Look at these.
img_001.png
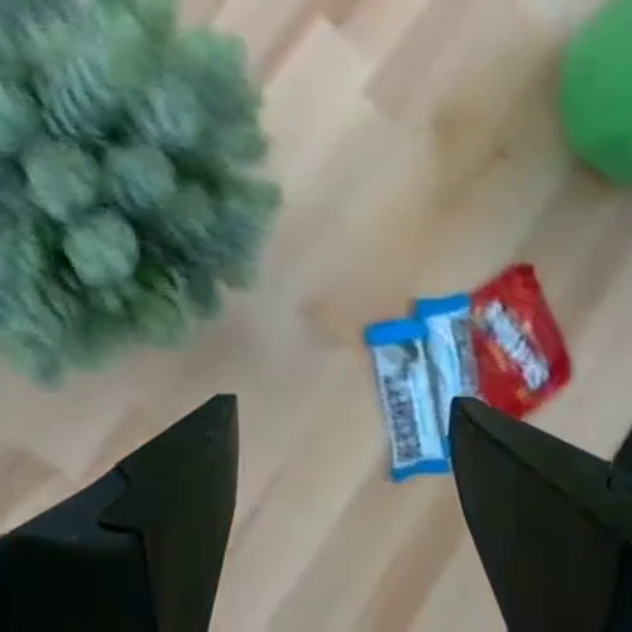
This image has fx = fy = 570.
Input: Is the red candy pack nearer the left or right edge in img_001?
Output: right
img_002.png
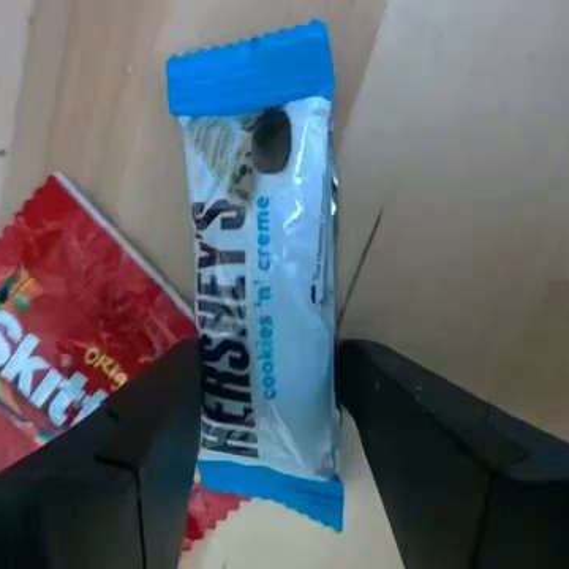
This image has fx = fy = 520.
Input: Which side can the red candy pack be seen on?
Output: left
